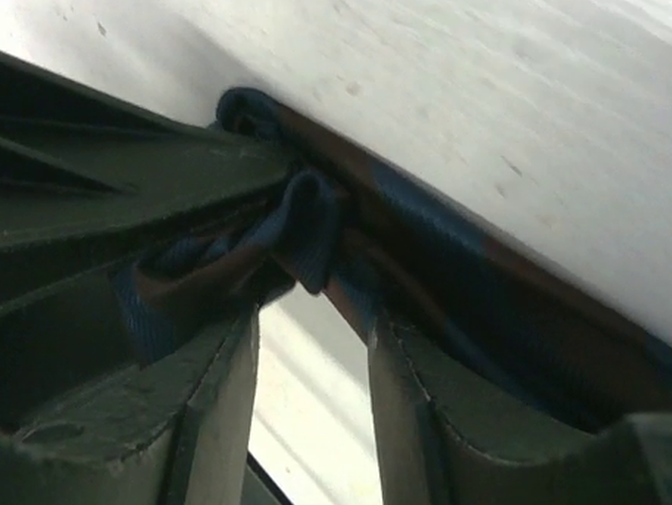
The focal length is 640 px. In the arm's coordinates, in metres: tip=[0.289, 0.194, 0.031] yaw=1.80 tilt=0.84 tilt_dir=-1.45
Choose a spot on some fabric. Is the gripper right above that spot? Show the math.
Fabric: at (365, 237)
Going straight down, the gripper lands at: (343, 291)
Gap right in the picture ≈ 0.003 m
Gap up in the picture ≈ 0.018 m
Picture right, in the arm's axes = (cos(yaw), sin(yaw)) = (cos(1.80), sin(1.80)) = (-0.227, 0.974)
Picture up, in the arm's axes = (-sin(yaw), cos(yaw)) = (-0.974, -0.227)
Move = gap right × picture right + gap up × picture up = 0.003 × (-0.227, 0.974) + 0.018 × (-0.974, -0.227) = (-0.018, -0.001) m
New position = tip + move = (0.289, 0.194) + (-0.018, -0.001) = (0.271, 0.193) m
Distance to move = √((-0.018)² + (-0.001)²) = 0.018 m
Lined up (within 0.02 m)? 0.018 < 0.02, so yes
